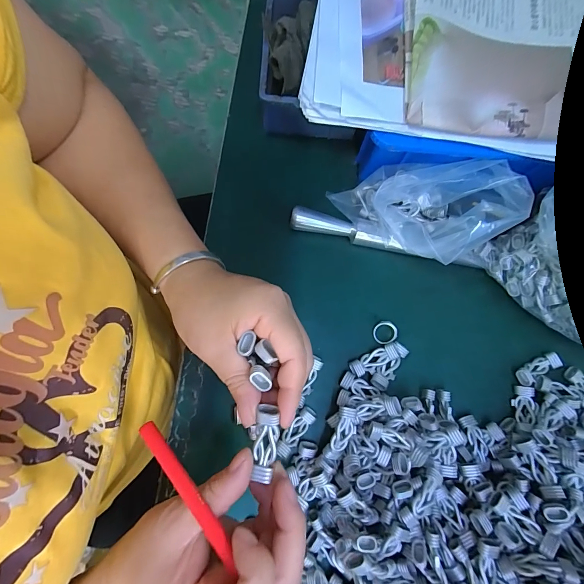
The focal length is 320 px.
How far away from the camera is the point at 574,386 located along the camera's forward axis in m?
0.292

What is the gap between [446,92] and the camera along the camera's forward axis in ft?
0.761

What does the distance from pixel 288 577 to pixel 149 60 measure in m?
1.569

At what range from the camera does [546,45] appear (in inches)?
9.61

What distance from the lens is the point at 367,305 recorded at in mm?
304

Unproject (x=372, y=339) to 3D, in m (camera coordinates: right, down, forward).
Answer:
(0.074, 0.043, 0.296)

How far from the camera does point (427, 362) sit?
0.301 metres

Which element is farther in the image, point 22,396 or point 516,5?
point 516,5

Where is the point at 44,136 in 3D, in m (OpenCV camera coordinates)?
(-0.168, -0.106, 0.218)

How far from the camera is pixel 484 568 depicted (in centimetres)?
22.8

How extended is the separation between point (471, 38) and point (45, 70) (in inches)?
11.82

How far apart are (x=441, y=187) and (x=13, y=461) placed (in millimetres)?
326

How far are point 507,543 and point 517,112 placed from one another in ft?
1.011

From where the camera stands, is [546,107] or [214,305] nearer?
[214,305]

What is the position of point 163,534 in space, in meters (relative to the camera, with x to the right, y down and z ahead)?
(-0.071, 0.133, 0.177)

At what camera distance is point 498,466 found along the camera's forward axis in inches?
10.80

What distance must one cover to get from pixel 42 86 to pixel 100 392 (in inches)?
8.01

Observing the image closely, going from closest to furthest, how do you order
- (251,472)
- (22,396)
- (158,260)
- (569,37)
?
(22,396) < (251,472) < (158,260) < (569,37)

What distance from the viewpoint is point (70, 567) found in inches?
7.10

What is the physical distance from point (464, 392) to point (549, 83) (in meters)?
0.256

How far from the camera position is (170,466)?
0.186m

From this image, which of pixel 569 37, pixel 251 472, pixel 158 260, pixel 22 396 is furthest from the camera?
pixel 569 37

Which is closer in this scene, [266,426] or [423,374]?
[266,426]
